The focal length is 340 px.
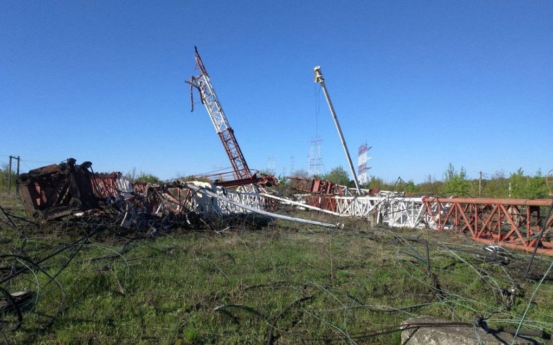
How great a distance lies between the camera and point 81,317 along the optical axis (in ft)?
13.3

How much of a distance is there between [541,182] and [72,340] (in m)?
20.6

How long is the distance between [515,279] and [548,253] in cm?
243

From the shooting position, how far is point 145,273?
5445 mm

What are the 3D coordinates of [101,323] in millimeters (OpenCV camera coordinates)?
(-2048, 1760, 3955)

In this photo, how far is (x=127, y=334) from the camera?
3.76 m

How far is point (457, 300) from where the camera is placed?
14.6ft

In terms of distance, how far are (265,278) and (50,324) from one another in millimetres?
2888

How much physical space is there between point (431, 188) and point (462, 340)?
28946 mm

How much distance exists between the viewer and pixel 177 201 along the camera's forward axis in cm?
1172

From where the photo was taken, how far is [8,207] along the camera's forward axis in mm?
12172

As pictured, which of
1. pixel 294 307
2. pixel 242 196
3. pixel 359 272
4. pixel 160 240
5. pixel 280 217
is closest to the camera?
pixel 294 307

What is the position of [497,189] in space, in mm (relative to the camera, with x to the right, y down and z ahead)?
(14331, 1090, 21969)

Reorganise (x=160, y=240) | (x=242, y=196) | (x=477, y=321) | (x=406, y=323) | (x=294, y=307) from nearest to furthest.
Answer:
(x=477, y=321)
(x=406, y=323)
(x=294, y=307)
(x=160, y=240)
(x=242, y=196)

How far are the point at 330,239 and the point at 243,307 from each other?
4.64 m

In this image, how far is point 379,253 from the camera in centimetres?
721

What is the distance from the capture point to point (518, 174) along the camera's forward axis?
19.8 meters

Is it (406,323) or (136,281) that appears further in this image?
(136,281)

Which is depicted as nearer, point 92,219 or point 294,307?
point 294,307

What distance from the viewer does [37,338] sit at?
11.9 ft

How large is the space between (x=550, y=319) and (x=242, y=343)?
3935 mm

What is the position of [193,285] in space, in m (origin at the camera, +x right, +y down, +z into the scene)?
(-1.24, 1.70, 5.09)

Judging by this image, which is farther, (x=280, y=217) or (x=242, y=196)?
(x=242, y=196)
